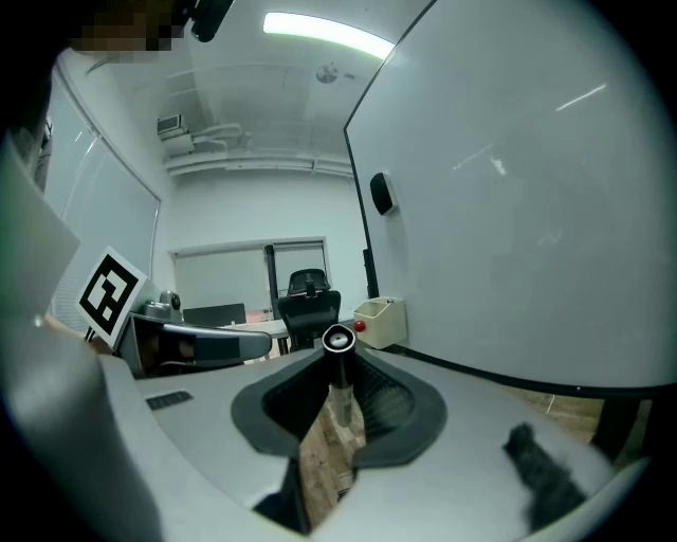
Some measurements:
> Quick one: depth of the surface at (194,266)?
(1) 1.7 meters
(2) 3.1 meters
1
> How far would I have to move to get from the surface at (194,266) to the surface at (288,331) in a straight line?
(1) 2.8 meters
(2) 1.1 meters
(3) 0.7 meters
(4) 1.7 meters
4
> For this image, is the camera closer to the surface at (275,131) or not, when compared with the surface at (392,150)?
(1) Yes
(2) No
2
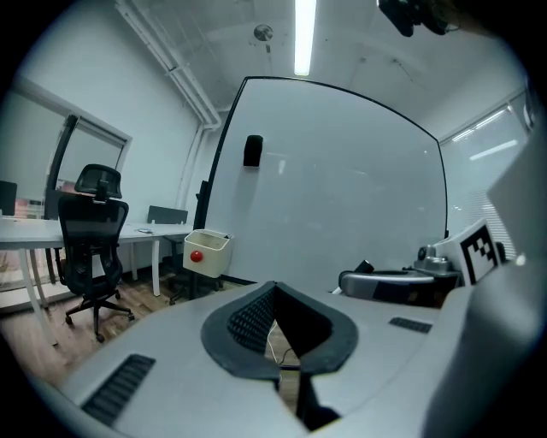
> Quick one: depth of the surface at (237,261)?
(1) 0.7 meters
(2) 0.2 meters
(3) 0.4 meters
3
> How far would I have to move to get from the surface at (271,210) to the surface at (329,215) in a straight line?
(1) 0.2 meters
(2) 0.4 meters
1
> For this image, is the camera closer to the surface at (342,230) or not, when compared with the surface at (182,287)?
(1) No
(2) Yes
2
